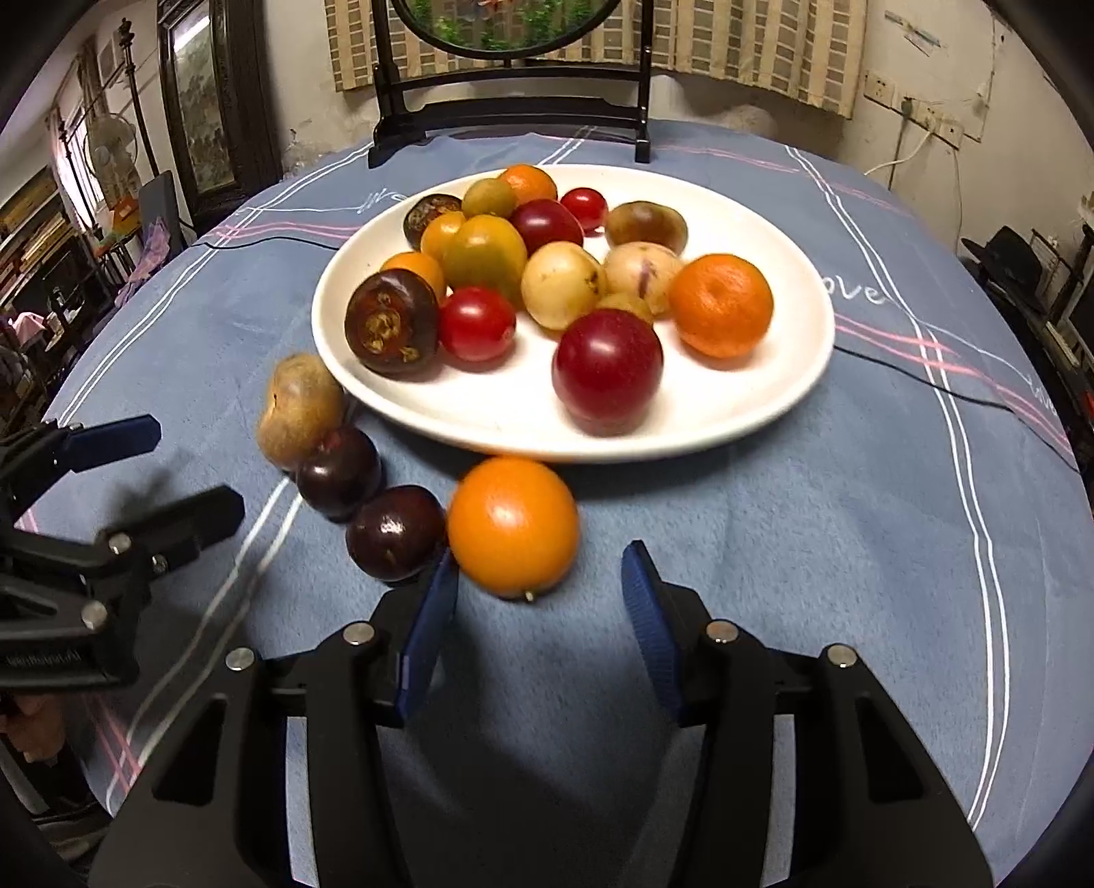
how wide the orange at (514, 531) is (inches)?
1.4 inches
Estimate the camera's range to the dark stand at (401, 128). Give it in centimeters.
44.1 centimeters
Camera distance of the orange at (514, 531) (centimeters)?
10.3 centimeters
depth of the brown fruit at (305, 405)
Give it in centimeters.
13.2 centimeters
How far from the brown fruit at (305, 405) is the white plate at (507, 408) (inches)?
3.0 inches
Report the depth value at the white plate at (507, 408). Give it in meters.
0.160 meters
